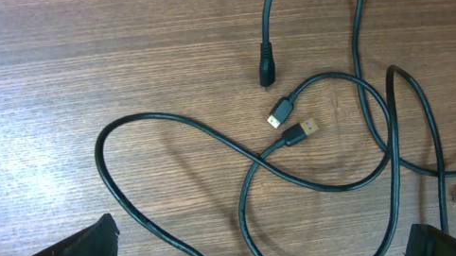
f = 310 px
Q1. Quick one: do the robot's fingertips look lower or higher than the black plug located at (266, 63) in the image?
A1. lower

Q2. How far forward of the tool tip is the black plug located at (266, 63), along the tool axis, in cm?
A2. approx. 18.7cm

